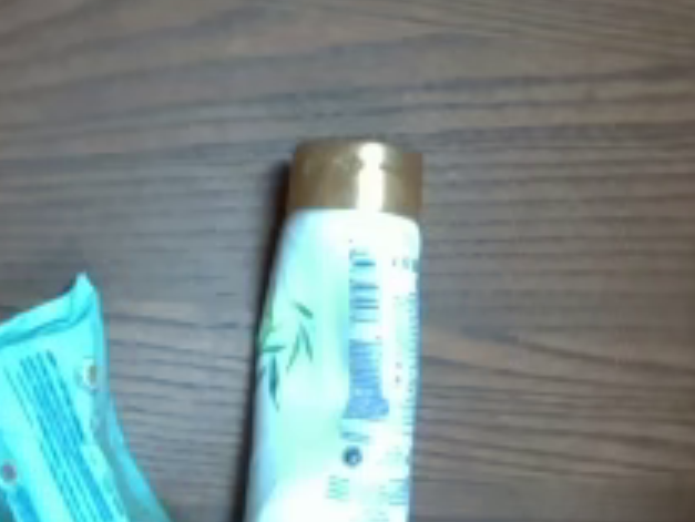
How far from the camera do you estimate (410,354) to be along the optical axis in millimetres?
372

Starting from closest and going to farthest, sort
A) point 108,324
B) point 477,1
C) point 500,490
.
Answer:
point 108,324
point 500,490
point 477,1

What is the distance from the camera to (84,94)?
1.312ft

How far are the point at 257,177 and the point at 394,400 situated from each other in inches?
4.12

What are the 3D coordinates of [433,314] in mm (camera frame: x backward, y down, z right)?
(-422, 21, 33)

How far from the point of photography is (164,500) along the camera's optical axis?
1.261 feet

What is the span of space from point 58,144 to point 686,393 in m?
0.27

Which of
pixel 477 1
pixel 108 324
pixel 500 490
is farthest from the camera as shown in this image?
pixel 477 1

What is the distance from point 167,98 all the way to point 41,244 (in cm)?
7.3

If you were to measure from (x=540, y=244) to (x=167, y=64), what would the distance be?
0.16 meters

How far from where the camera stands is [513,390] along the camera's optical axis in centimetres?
42.6

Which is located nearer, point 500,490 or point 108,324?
point 108,324

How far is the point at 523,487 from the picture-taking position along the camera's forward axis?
421mm

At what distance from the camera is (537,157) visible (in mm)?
444

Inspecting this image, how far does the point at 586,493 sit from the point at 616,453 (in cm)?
2.1

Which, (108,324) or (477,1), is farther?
(477,1)

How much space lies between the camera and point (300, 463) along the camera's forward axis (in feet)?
1.19

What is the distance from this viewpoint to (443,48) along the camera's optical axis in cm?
44.1

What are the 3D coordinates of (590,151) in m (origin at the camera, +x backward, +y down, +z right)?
(-0.451, -0.044, 0.099)

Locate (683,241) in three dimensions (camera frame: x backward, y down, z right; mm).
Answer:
(-456, -8, 139)

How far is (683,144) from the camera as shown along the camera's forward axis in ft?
1.52

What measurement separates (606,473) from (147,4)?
10.06 inches
